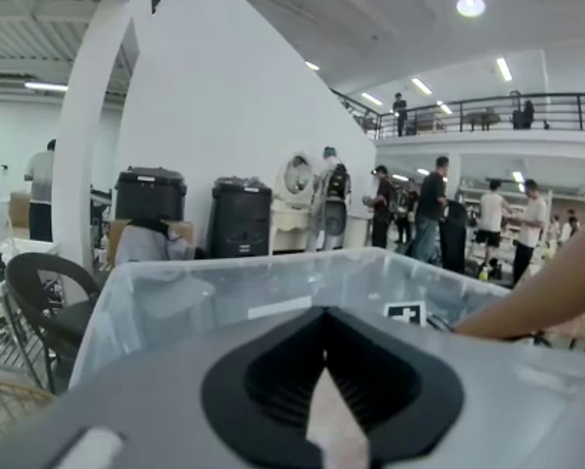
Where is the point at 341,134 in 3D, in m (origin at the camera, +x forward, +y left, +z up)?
(3.375, -0.831, 1.720)

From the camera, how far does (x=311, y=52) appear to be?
19.362ft

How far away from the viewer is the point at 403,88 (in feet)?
21.21

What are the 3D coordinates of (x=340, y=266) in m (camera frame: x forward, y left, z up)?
(0.538, -0.120, -0.081)

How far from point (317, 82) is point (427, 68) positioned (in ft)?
16.26

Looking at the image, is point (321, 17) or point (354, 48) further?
point (354, 48)

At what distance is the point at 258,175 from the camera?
109.44 inches

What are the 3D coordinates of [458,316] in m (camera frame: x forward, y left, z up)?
(0.396, -0.361, -0.197)

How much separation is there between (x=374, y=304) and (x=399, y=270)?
0.13 metres

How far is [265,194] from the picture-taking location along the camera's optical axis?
6.863ft

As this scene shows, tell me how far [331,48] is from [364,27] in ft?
4.72

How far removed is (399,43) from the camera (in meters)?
4.45

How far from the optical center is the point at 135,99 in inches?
71.22

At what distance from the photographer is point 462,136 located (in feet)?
11.74

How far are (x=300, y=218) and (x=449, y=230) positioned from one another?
6.068 feet

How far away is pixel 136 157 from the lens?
78.70 inches

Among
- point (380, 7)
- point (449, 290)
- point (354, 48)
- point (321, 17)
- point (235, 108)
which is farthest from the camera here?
point (354, 48)

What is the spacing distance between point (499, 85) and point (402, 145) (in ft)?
15.58

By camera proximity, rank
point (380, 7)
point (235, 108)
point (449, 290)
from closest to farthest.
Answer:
point (449, 290), point (235, 108), point (380, 7)

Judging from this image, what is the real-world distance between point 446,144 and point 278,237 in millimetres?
4525

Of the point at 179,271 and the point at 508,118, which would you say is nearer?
the point at 179,271

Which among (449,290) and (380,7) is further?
(380,7)

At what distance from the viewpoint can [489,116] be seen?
11.130 ft
